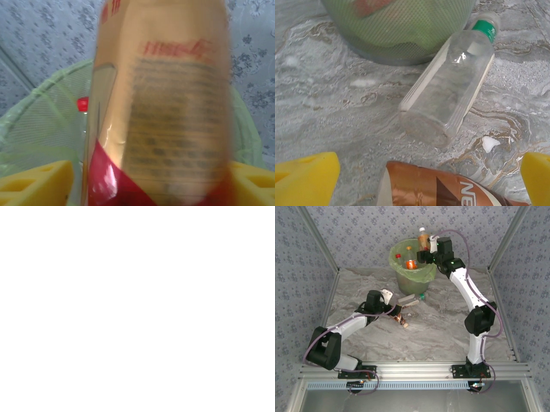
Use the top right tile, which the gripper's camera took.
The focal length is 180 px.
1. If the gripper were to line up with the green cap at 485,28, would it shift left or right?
Right
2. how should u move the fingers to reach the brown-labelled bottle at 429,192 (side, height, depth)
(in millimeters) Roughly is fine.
0 mm right, 53 mm down, 23 mm forward
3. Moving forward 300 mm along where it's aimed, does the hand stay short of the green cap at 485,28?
No
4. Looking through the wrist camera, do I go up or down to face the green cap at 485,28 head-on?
Up
